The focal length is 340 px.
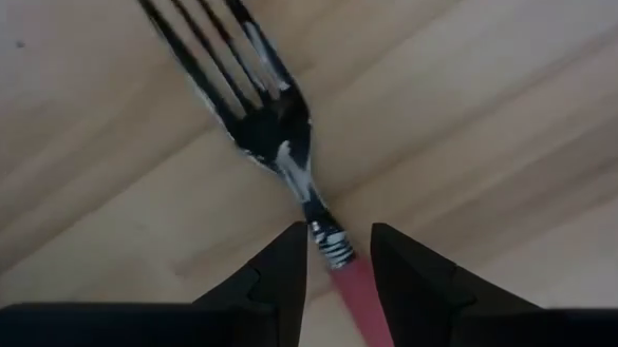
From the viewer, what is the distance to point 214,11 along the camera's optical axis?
0.326 ft

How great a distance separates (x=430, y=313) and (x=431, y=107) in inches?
2.59

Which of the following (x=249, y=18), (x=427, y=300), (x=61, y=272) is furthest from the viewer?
(x=61, y=272)

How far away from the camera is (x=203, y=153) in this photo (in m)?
0.110

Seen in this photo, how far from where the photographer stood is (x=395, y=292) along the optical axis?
3.26 inches

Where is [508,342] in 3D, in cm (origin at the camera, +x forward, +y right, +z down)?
(4.4, 2.6, 2.2)

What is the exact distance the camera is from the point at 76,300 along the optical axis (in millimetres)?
123

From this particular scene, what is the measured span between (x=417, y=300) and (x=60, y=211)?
0.380 ft

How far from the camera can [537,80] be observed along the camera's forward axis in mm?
106

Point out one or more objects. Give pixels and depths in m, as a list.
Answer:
- red-handled fork (301, 189): 0.110 m

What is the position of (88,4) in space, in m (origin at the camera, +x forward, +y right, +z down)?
(0.099, -0.063, -0.048)

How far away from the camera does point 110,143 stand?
0.358 ft

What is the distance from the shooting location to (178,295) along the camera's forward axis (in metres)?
0.123

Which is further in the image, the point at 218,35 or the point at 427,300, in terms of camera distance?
the point at 218,35

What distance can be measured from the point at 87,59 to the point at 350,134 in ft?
0.270

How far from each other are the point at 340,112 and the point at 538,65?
0.063 metres

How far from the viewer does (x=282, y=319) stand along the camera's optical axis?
0.064 meters
